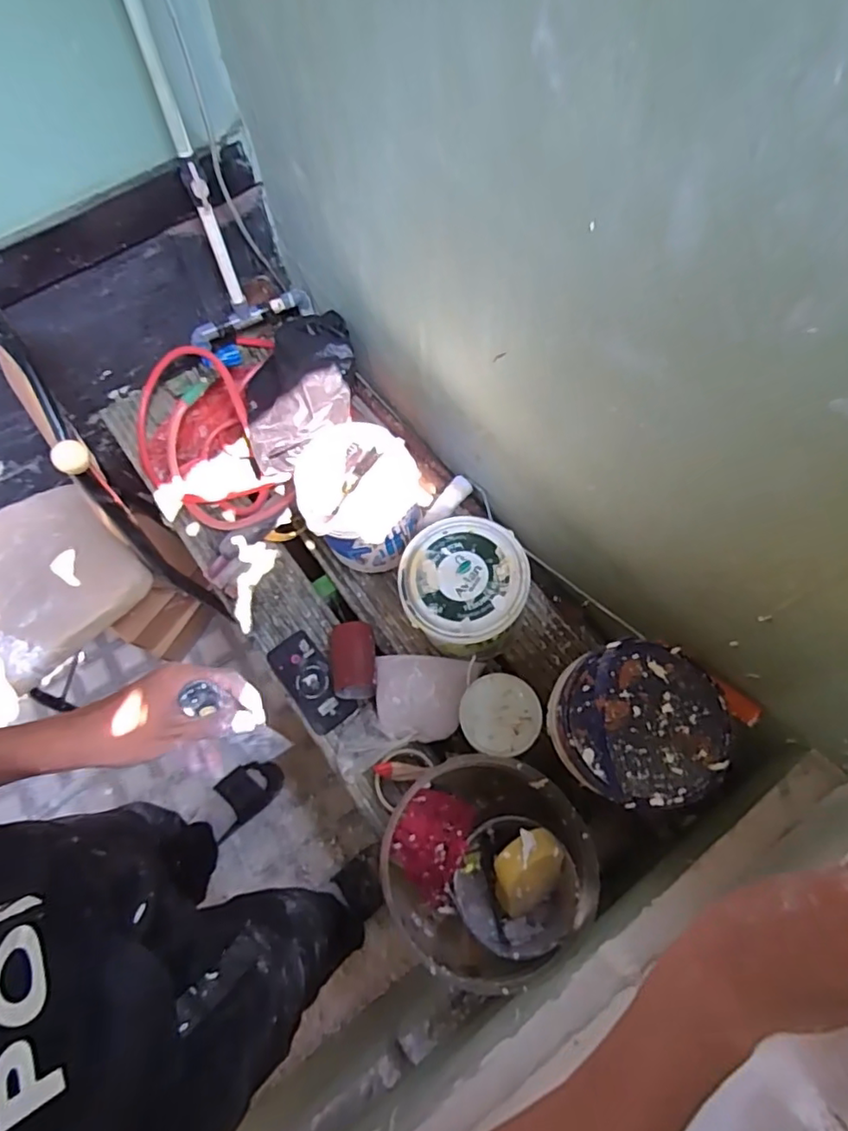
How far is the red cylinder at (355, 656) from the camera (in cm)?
95.7
